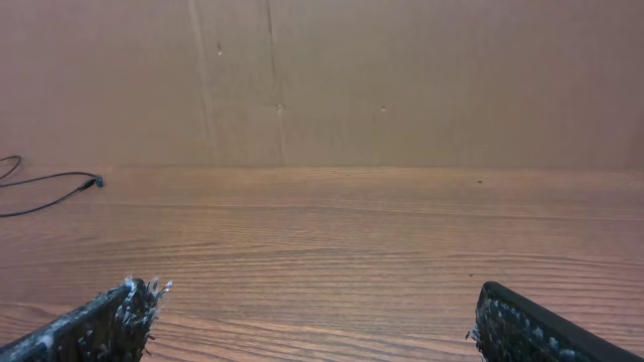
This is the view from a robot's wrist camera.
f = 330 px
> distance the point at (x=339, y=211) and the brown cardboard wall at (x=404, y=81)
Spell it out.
Two hundred fifty-five millimetres.
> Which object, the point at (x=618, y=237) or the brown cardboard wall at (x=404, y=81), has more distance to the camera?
The brown cardboard wall at (x=404, y=81).
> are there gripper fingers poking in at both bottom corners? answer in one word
yes
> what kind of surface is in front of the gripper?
a brown wood-grain tabletop
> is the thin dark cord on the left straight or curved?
curved
